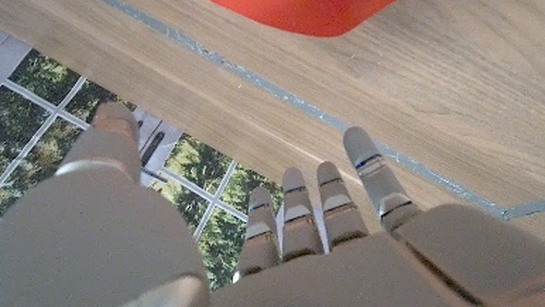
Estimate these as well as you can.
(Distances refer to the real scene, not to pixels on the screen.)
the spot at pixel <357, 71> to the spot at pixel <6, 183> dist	58.0 centimeters
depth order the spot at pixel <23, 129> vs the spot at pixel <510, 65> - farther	The spot at pixel <23, 129>
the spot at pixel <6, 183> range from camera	50.3 centimeters
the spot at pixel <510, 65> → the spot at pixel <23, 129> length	68.8 centimeters
